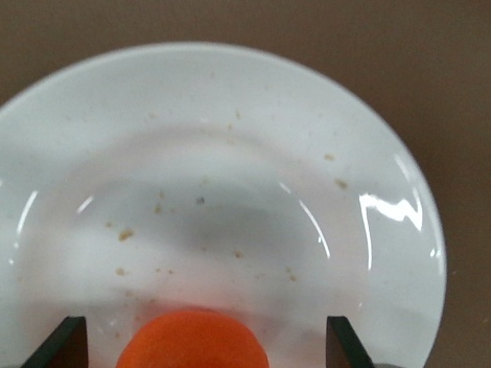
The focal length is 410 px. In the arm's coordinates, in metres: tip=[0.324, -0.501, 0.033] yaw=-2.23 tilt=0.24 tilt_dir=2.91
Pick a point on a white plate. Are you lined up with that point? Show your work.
White plate: at (161, 178)
Spot straight below the gripper: (204, 274)
Gap right in the picture ≈ -0.017 m
Gap up in the picture ≈ 0.051 m
Picture right, in the arm's axes = (cos(yaw), sin(yaw)) = (cos(-2.23), sin(-2.23)) = (-0.612, -0.790)
Picture up, in the arm's axes = (-sin(yaw), cos(yaw)) = (0.790, -0.612)
Move = gap right · picture right + gap up · picture up = -0.017 · (-0.612, -0.790) + 0.051 · (0.790, -0.612) = (0.051, -0.018) m
Target = tip + move = (0.324, -0.501) + (0.051, -0.018) = (0.375, -0.519) m
Length of the move = √(0.051² + (-0.018)²) = 0.054 m
Lined up (within 0.02 m)? 0.054 ≥ 0.02, so no
